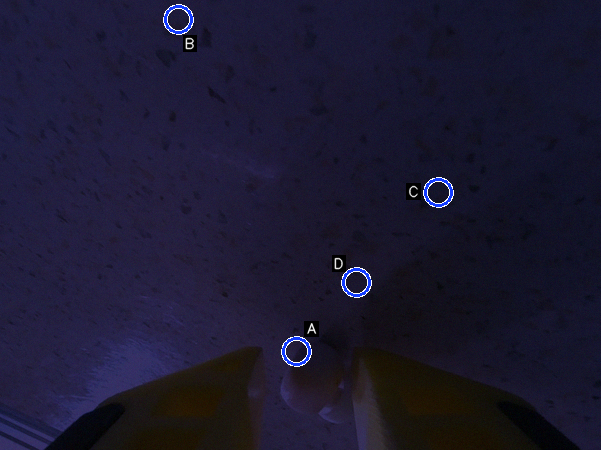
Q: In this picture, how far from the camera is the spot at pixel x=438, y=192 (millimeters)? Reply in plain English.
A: 68 mm, roughly.
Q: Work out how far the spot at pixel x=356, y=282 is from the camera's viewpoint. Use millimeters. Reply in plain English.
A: 85 mm.
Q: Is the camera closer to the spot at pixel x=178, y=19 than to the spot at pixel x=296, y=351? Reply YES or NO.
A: YES.
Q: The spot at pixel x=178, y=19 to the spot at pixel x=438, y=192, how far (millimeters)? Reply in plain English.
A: About 57 mm.
